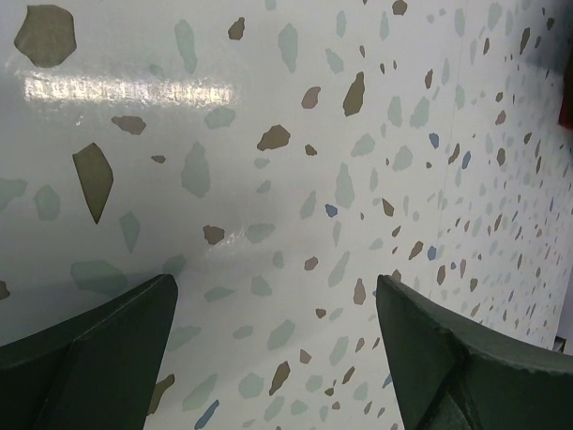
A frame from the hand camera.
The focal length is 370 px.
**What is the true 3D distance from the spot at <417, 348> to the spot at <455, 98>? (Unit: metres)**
0.223 m

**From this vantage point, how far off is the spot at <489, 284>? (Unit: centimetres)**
39.0 cm

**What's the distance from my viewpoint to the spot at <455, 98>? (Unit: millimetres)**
264 mm

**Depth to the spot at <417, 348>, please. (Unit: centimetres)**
9.9 cm

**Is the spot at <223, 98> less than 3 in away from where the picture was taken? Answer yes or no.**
no

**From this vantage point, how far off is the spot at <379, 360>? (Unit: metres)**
0.275 m

